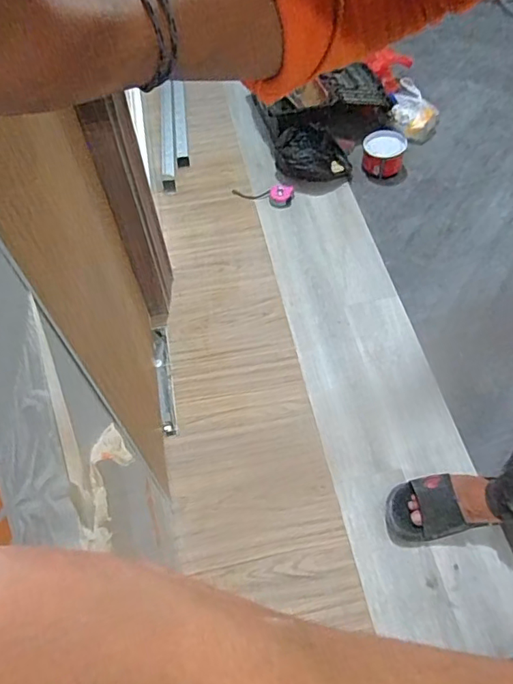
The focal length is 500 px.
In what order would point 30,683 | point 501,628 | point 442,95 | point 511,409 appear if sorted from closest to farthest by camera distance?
point 30,683
point 501,628
point 511,409
point 442,95

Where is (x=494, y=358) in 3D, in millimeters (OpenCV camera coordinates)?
(578, 41, 1211)

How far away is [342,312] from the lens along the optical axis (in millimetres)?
1277

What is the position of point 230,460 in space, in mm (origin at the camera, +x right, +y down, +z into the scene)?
(-57, 258, 1084)

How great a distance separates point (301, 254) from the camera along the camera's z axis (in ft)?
4.57

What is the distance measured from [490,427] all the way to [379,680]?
1.11 m

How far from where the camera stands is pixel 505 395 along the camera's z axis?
114.8 cm

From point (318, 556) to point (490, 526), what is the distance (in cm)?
34.8

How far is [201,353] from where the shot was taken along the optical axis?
1239 mm

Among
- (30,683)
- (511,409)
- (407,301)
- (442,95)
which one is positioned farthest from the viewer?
(442,95)

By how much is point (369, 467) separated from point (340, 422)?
115 mm

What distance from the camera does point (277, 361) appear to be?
47.90 inches

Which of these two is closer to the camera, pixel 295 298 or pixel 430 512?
pixel 430 512

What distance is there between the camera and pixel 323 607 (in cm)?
92.5

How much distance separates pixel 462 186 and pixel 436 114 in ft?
1.02

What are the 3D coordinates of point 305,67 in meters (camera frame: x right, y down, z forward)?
(0.031, -0.173, 0.314)

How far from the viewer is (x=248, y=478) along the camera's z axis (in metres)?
1.06

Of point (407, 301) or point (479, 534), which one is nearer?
point (479, 534)

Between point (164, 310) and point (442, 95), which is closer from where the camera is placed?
point (164, 310)

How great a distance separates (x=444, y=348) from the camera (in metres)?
1.23

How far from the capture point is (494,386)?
45.75 inches

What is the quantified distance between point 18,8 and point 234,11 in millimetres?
129

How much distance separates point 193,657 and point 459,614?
3.288 ft
